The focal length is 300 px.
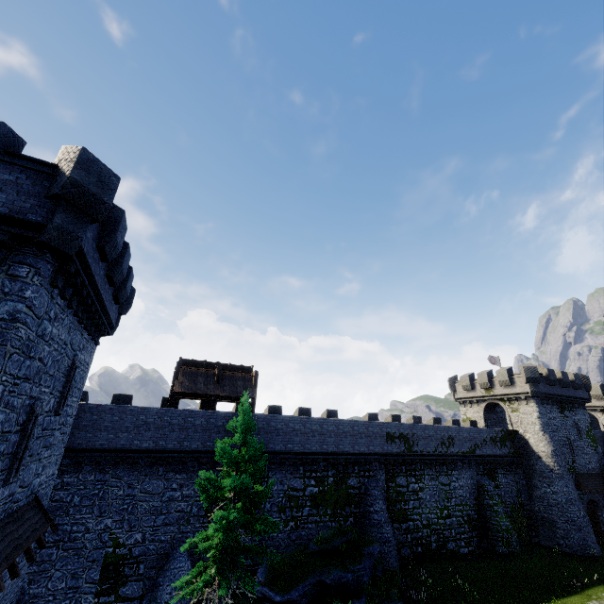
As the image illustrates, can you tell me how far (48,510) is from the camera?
16844 mm

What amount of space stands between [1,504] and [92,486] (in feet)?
35.2

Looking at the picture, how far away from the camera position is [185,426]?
67.5 feet

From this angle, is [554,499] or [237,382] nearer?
[237,382]

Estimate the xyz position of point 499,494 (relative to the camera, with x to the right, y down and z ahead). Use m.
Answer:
(19.88, 19.40, 30.36)

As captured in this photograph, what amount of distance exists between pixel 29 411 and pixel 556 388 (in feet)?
149

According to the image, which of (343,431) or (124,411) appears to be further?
(343,431)

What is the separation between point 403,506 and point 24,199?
31.2 metres

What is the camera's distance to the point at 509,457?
32.1 m

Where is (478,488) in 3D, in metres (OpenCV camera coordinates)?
(17.20, 18.22, 29.52)

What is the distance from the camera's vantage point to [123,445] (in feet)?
61.7

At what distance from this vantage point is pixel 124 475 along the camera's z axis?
18.7 meters

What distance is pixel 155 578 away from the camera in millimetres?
17703

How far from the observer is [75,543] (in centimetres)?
1684

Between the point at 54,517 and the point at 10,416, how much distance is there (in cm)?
1343

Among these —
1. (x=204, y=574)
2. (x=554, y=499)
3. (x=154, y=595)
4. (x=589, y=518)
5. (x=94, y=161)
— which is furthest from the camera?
(x=589, y=518)

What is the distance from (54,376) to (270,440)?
15297 mm

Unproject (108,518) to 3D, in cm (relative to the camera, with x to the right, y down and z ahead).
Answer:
(-1140, 1273, 1775)

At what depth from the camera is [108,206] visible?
978 centimetres

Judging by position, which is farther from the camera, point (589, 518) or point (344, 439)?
point (589, 518)

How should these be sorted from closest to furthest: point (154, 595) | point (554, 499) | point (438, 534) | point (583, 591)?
point (154, 595)
point (583, 591)
point (438, 534)
point (554, 499)

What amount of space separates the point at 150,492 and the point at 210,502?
25.0ft

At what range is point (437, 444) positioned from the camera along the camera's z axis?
94.2 feet
